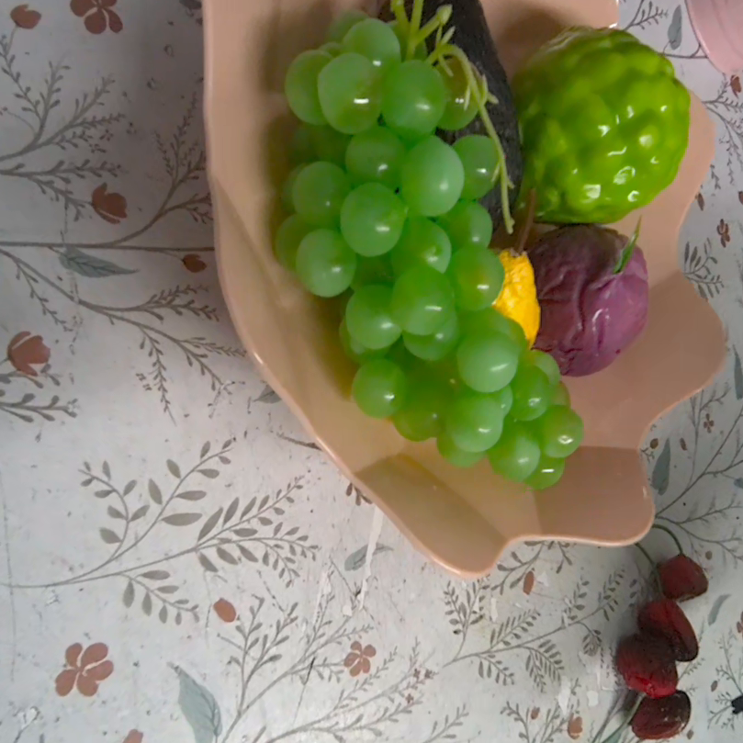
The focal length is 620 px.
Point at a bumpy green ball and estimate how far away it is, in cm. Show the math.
Pixel: (598, 91)
Edge pixels: (521, 125), (688, 125)
Span in the image = 688 - 521 = 167 px
Real span: about 6.1 cm
Distance = focal length * real span / span in the image = 620 * 6.1 / 167 = 22.6 cm
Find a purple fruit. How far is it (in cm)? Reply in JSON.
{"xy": [591, 289], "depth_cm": 23.8}
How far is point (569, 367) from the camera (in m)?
0.258
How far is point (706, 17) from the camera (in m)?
0.400
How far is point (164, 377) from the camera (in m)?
0.212
